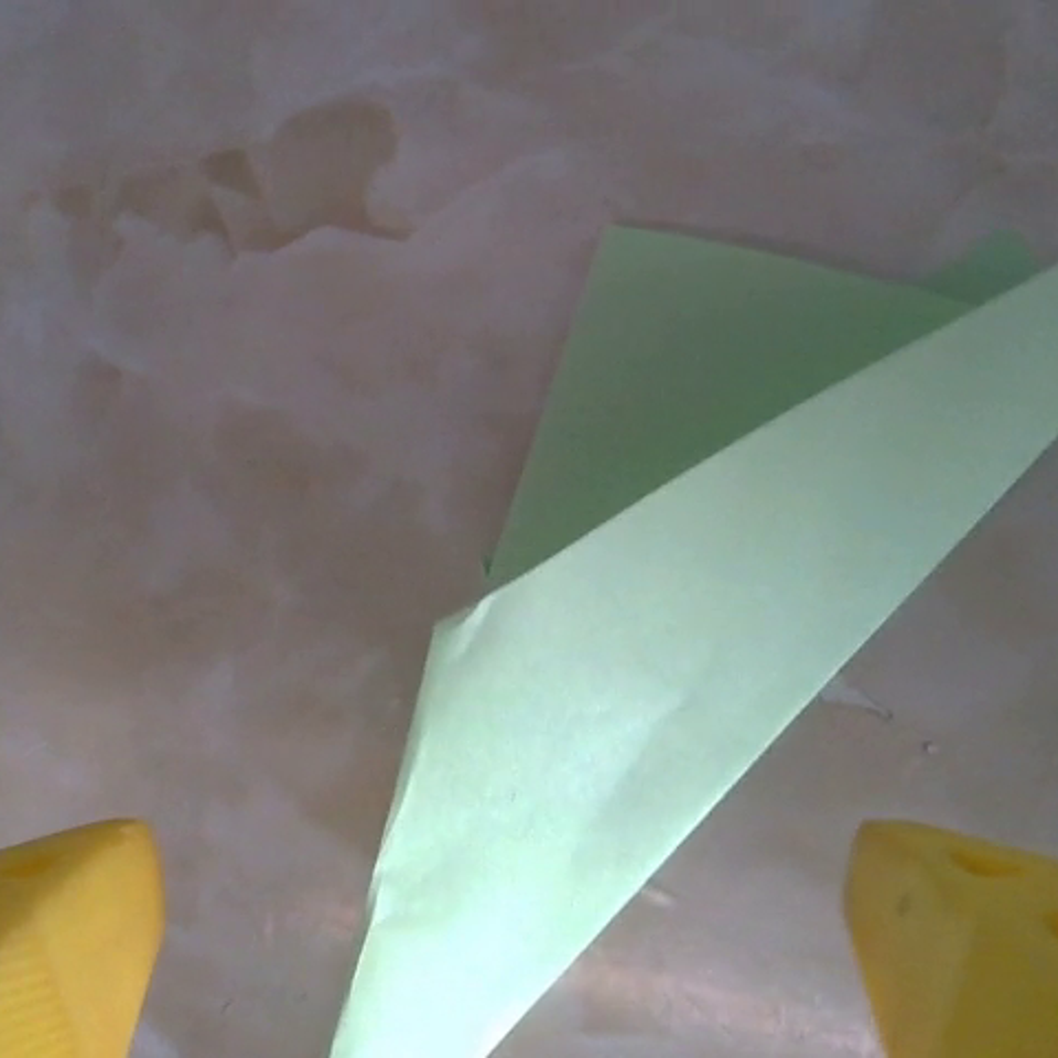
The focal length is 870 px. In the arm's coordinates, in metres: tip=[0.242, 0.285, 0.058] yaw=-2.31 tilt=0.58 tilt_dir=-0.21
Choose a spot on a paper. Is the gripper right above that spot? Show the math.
Paper: pixel (776, 435)
Where the gripper would land: (582, 787)
Error right in the image ≈ 0.029 m
Error up in the image ≈ 0.052 m
Image right, in the arm's axes = (cos(yaw), sin(yaw)) = (cos(-2.31), sin(-2.31)) = (-0.674, -0.739)
Image up, in the arm's axes = (-sin(yaw), cos(yaw)) = (0.739, -0.674)
Move = error right · image right + error up · image up = 0.029 · (-0.674, -0.739) + 0.052 · (0.739, -0.674) = (0.019, -0.056) m
Goal = tip + move = (0.242, 0.285) + (0.019, -0.056) = (0.261, 0.229) m
Length of the move = √(0.019² + (-0.056)²) = 0.059 m
Lined up (within 0.02 m)? 0.059 ≥ 0.02, so no
